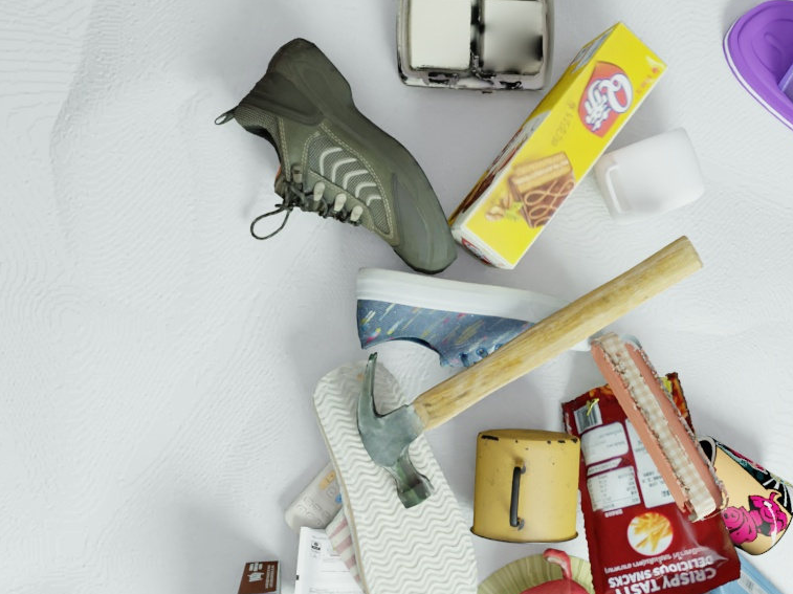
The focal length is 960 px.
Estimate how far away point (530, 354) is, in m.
0.815
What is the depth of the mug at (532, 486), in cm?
87.8
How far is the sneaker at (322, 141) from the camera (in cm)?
83.6
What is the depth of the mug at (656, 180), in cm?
89.5
